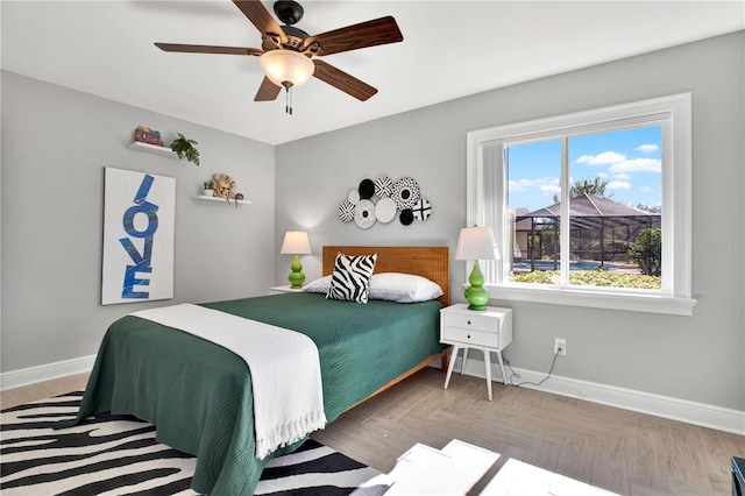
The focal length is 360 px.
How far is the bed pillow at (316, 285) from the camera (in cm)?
356.5
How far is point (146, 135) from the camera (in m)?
3.522
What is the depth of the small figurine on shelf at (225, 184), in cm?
421.1
